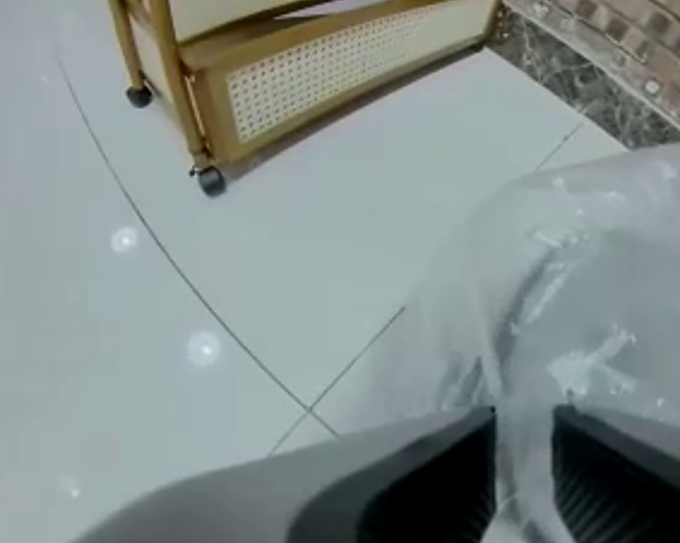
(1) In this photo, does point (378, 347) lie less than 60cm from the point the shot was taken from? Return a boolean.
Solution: True
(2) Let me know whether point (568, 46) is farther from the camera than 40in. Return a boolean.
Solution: False
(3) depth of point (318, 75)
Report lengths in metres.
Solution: 0.472m from the camera.
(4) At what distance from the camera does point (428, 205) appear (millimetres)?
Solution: 511mm from the camera.
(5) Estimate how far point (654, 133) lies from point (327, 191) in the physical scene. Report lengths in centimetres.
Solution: 66.3cm or so.
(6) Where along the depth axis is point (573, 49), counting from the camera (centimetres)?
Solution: The depth is 55.7cm.
